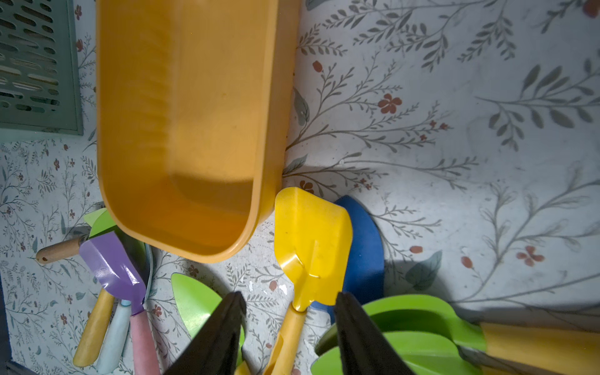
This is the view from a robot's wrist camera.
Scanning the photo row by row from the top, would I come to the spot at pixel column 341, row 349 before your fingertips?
No.
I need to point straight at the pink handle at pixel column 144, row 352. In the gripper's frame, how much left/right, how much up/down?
7 inches to the left / 8 inches down.
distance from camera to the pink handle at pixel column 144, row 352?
10 inches.
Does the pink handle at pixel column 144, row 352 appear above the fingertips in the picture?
No.
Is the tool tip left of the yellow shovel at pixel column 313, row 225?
Yes.
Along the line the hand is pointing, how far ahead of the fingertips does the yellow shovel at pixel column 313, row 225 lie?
3 inches.
